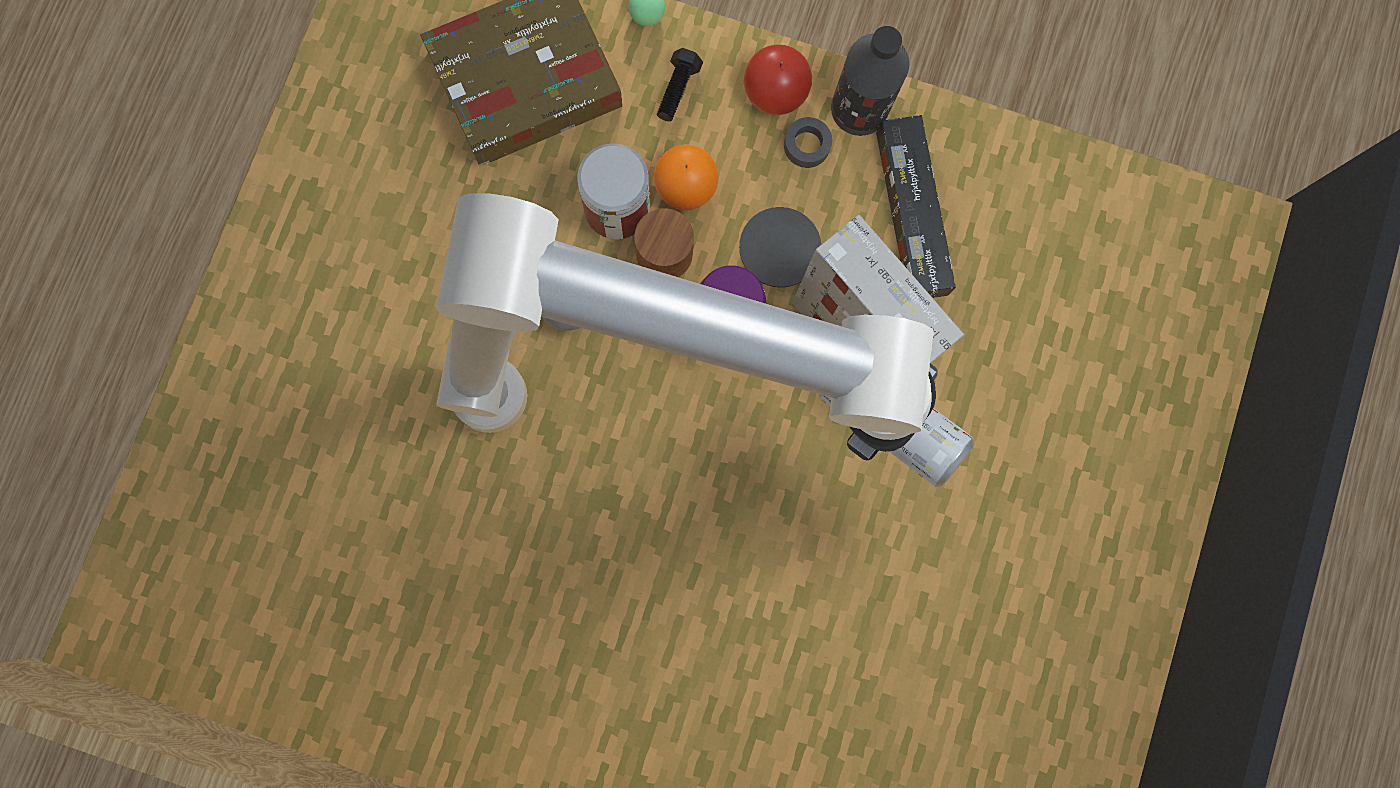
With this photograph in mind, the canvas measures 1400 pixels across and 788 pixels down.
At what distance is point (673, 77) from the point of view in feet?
4.418

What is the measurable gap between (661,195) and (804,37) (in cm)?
92.3

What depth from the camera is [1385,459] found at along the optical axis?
2.011m

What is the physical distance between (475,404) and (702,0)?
1.209 metres

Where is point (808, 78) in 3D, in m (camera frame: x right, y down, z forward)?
(0.120, -0.350, 1.317)

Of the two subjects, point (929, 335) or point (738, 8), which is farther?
point (738, 8)

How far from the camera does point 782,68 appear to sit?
1.301 m

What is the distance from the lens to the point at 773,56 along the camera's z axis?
1.305 meters

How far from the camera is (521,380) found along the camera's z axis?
127.8 centimetres

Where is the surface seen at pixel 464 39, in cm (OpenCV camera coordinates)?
(-26.2, -39.4, 132.1)

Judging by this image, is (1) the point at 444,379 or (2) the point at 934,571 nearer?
(1) the point at 444,379

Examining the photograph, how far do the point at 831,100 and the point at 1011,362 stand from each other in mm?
364

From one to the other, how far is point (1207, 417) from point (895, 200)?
424 millimetres

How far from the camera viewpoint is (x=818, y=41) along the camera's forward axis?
2102 millimetres

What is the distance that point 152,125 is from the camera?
2.045 meters

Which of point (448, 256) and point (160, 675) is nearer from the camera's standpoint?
point (448, 256)

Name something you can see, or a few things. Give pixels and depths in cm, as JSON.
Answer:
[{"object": "box", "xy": [915, 203], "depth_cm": 131.5}, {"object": "can", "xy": [614, 190], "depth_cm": 123.4}]

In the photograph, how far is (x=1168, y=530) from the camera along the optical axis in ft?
4.278
